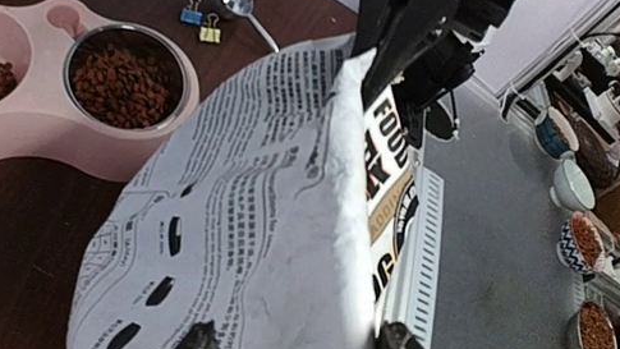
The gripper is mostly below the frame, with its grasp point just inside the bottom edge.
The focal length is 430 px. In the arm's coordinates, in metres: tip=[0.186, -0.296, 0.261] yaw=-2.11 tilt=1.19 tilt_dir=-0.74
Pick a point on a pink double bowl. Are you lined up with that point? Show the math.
Pink double bowl: pixel (40, 122)
Spot straight below the gripper: (295, 346)
Error right in the picture ≈ -0.131 m
Error up in the picture ≈ 0.180 m
Picture right, in the arm's axes = (cos(yaw), sin(yaw)) = (cos(-2.11), sin(-2.11)) = (-0.513, -0.858)
Picture up, in the arm's axes = (-sin(yaw), cos(yaw)) = (0.858, -0.513)
Move = error right · picture right + error up · picture up = -0.131 · (-0.513, -0.858) + 0.180 · (0.858, -0.513) = (0.222, 0.020) m
New position = tip + move = (0.186, -0.296) + (0.222, 0.020) = (0.408, -0.276) m
Distance to move = √(0.222² + 0.020²) = 0.223 m
Lined up (within 0.02 m)? 0.223 ≥ 0.02, so no
